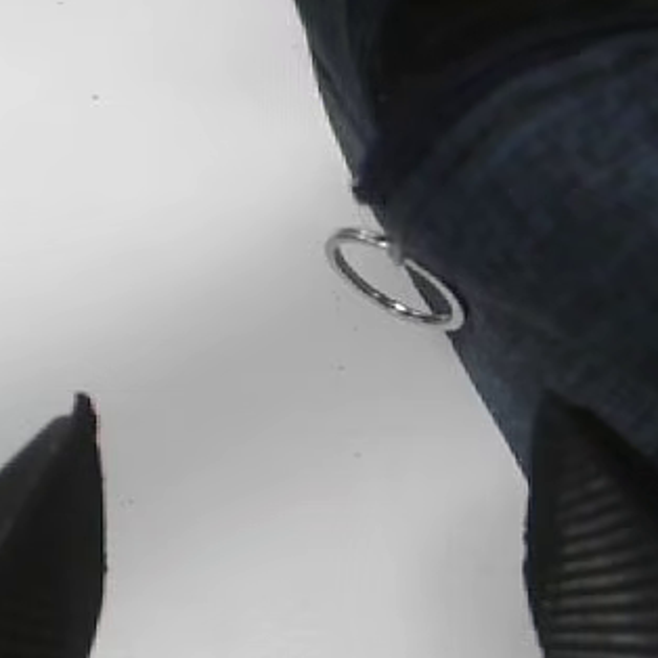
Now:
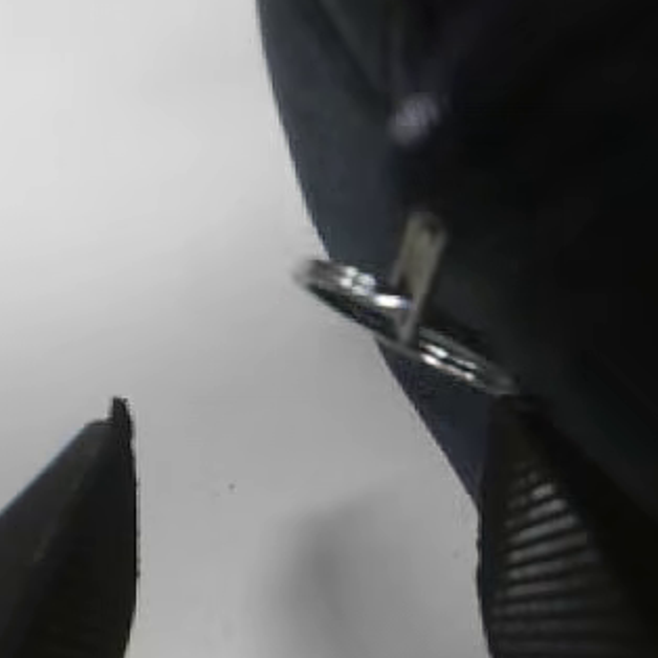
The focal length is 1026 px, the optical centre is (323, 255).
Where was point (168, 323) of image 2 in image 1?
[285, 264]
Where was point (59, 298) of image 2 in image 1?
[204, 260]
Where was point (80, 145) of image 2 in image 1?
[192, 148]
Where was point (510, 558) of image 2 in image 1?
on the gripper
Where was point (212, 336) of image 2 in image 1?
[317, 268]
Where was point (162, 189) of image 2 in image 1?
[259, 171]
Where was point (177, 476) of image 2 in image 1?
[313, 364]
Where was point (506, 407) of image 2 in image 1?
on the gripper
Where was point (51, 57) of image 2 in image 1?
[155, 86]
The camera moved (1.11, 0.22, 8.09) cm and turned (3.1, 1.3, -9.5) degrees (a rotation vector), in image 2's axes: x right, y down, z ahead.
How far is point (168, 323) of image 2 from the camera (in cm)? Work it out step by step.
Match in image 1: (285, 264)
Lens distortion: small
Without the rotation = (285, 264) rotated by (-3.1, -1.3, 9.5) degrees = (256, 311)
Parallax in x = 256 - 168 = 88 px
Pixels from centre = 256 - 323 = -67 px
Depth = (focal length × move right - pixels from centre × move ahead) / parallax = (1026 × 1.11 - (-67) × 8.09) / 88 = (1138.86 - (-542.03)) / 88 = 1680.89 / 88 = 19.1 cm
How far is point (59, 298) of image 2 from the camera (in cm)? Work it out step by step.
Match in image 1: (204, 260)
Lens distortion: small
Without the rotation = (204, 260) rotated by (-3.1, -1.3, 9.5) degrees = (176, 294)
Parallax in x = 176 - 59 = 117 px
Pixels from centre = 176 - 323 = -147 px
Depth = (focal length × move right - pixels from centre × move ahead) / parallax = (1026 × 1.11 - (-147) × 8.09) / 117 = (1138.86 - (-1189.23)) / 117 = 2328.09 / 117 = 19.9 cm
